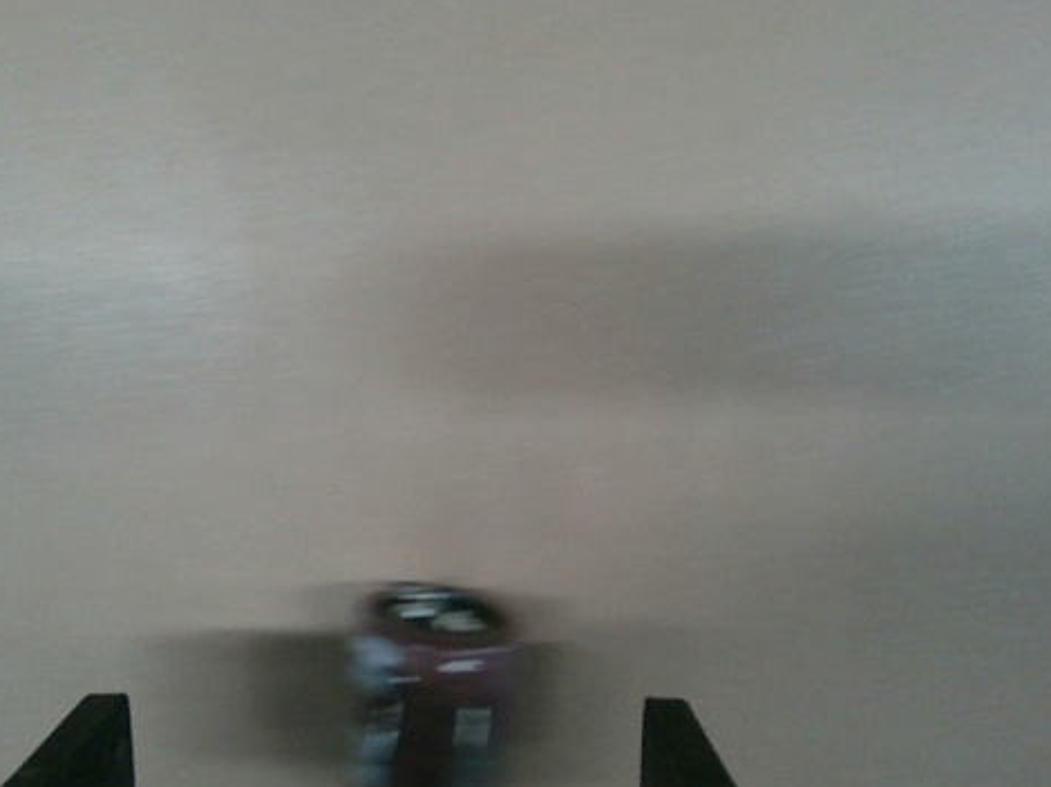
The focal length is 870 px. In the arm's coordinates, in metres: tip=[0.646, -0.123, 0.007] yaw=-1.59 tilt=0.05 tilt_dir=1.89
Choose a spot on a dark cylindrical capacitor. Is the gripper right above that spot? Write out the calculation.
Dark cylindrical capacitor: at (430, 651)
Where the gripper would land: (386, 744)
Offset right in the picture ≈ 0.010 m
Offset up in the picture ≈ 0.024 m
Picture right, in the arm's axes = (cos(yaw), sin(yaw)) = (cos(-1.59), sin(-1.59)) = (-0.019, -1.000)
Picture up, in the arm's axes = (-sin(yaw), cos(yaw)) = (1.000, -0.019)
Move = offset right × picture right + offset up × picture up = 0.010 × (-0.019, -1.000) + 0.024 × (1.000, -0.019) = (0.024, -0.010) m
New position = tip + move = (0.646, -0.123) + (0.024, -0.010) = (0.670, -0.133) m
Length of the move = √(0.024² + (-0.010)²) = 0.026 m
Lined up (within 0.02 m)? 0.026 ≥ 0.02, so no
